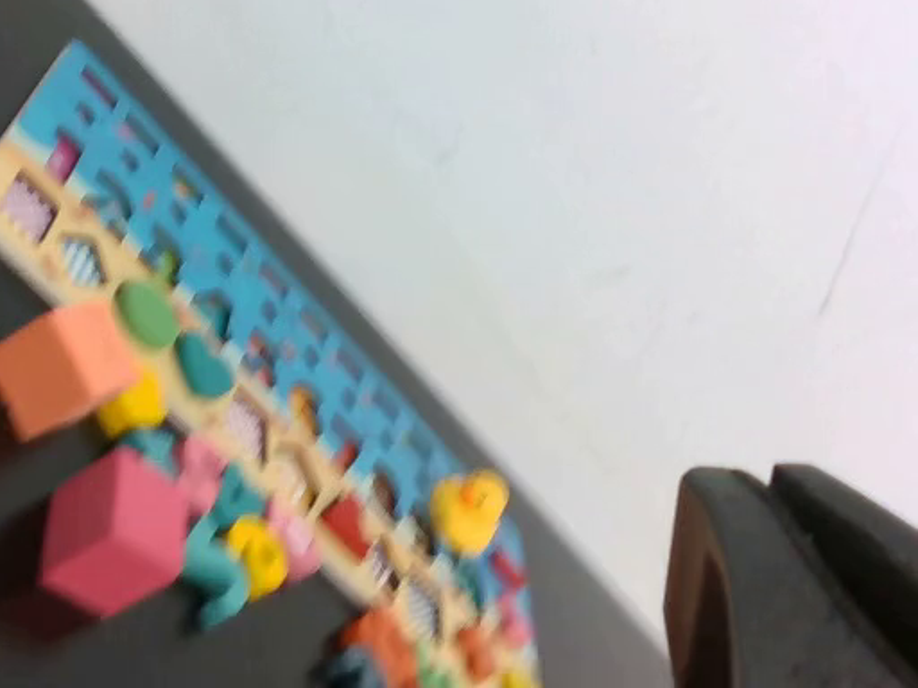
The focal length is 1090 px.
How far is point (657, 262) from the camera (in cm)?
76.2
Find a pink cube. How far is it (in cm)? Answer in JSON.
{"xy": [115, 525], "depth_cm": 36.5}
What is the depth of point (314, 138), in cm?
71.0
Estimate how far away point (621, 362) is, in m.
0.808
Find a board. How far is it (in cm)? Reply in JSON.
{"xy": [86, 196], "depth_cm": 52.3}
